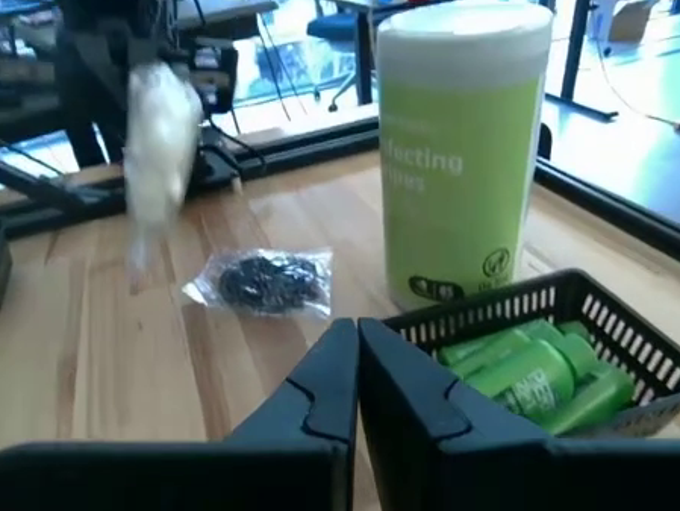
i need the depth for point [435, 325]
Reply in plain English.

Along the camera's viewing axis, point [435, 325] is 32.4 centimetres out.

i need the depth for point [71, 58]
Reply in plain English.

Along the camera's viewing axis, point [71, 58] is 30.0 centimetres out.

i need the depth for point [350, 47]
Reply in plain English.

Along the camera's viewing axis, point [350, 47] is 299.2 centimetres out.

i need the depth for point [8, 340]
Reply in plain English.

Along the camera's viewing axis, point [8, 340] is 40.9 centimetres out.

